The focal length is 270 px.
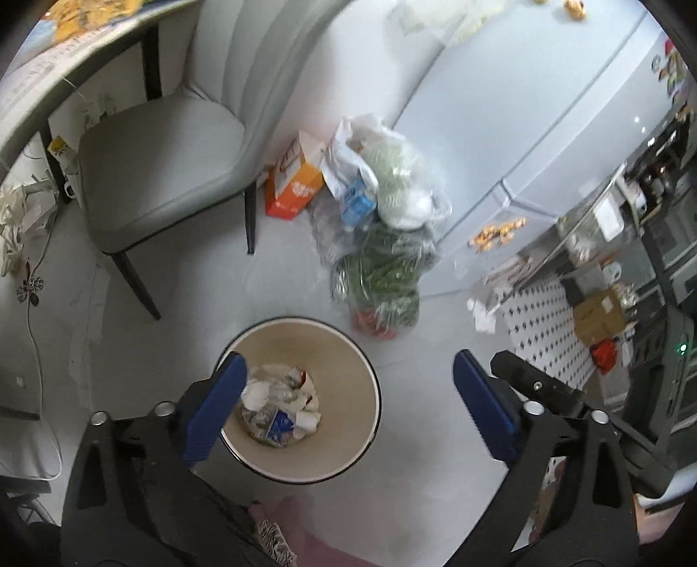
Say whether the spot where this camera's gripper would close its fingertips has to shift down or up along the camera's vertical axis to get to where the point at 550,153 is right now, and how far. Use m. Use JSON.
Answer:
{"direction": "up", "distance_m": 0.314}

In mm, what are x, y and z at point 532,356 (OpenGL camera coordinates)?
(1060, -430, -1220)

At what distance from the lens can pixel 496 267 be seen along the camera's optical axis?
107.8 cm

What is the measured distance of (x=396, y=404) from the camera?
847 millimetres

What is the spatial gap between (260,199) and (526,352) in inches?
60.79

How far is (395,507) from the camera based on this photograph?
2.183 feet

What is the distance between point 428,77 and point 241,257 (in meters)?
0.901

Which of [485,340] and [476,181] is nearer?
[476,181]

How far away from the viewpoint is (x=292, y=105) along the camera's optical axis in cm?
70.8

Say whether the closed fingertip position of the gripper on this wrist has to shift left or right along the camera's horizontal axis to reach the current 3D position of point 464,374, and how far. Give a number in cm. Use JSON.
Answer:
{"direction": "right", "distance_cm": 5.1}

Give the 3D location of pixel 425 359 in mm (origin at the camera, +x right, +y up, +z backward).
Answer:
(300, -304, -973)

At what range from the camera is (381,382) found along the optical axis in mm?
864

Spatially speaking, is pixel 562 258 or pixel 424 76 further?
pixel 562 258

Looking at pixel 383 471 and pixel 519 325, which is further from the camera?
pixel 519 325

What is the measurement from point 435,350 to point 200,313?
34.59 inches

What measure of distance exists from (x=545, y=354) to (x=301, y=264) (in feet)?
4.980

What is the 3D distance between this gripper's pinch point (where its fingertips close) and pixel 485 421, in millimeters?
74

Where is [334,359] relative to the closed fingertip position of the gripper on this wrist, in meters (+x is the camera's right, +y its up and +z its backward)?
(-0.021, -0.094, -0.296)

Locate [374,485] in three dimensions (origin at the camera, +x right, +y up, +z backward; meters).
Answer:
(0.090, -0.669, -0.688)

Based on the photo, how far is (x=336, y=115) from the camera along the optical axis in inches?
30.30

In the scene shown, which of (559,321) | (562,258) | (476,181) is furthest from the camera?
(559,321)

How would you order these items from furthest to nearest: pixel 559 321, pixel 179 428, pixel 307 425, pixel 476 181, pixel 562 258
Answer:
pixel 559 321
pixel 562 258
pixel 476 181
pixel 307 425
pixel 179 428

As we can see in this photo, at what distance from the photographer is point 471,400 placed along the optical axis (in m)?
0.094

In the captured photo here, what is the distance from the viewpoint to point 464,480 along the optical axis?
78.4 cm

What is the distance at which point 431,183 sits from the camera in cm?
67.1

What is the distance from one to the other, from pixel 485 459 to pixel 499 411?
1206mm

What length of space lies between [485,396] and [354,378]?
34.5 centimetres
